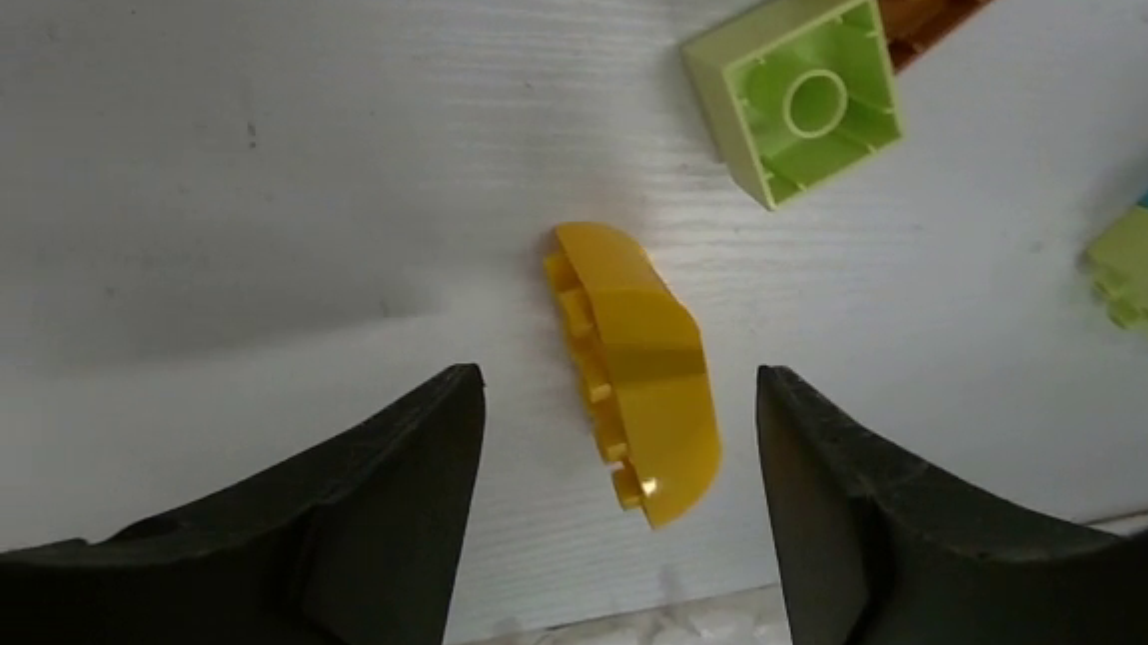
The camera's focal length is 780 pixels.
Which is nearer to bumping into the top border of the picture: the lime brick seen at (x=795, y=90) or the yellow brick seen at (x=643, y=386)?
The lime brick.
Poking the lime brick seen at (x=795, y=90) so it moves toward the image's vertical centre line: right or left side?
Right.
